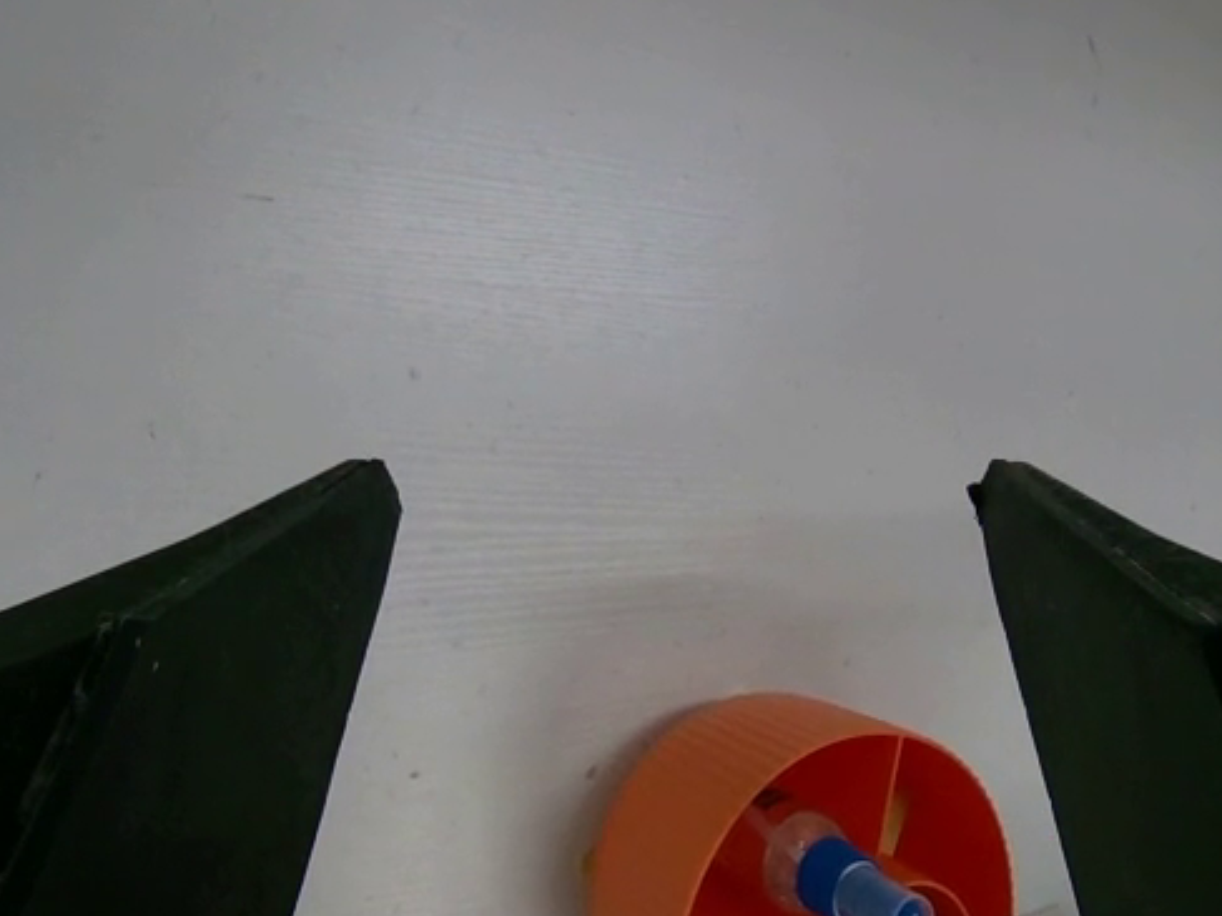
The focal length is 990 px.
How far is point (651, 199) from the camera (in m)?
0.42
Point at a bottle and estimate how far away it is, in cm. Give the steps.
Pixel: (786, 846)
Edges: (810, 912), (855, 848)
Apparent size = √((855 - 810)² + (912 - 848)²) = 78 px
Real size ≈ 2.3 cm
Depth = focal length · real size / apparent size = 990 · 2.3 / 78 = 29.2 cm
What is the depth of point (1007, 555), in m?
0.14
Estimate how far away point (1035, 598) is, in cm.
12.6
